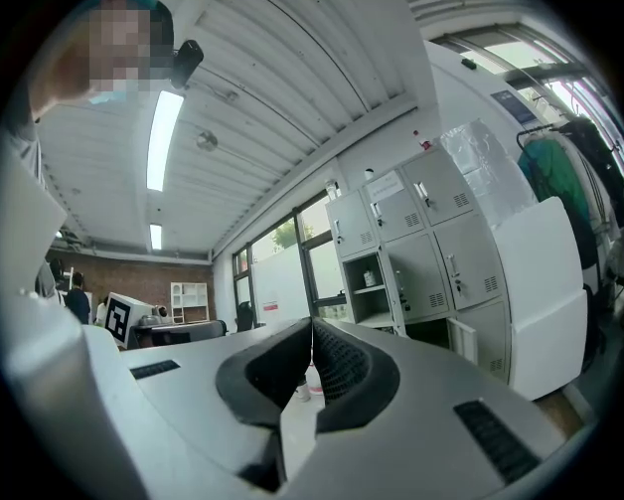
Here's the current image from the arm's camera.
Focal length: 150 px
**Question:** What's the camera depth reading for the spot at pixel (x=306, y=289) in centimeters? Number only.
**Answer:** 206

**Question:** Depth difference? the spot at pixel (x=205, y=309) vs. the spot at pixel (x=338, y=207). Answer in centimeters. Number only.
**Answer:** 261

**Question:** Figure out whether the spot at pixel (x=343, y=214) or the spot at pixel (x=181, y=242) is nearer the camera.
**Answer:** spot at pixel (x=343, y=214)

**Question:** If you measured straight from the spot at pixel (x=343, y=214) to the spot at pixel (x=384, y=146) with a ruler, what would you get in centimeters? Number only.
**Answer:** 99

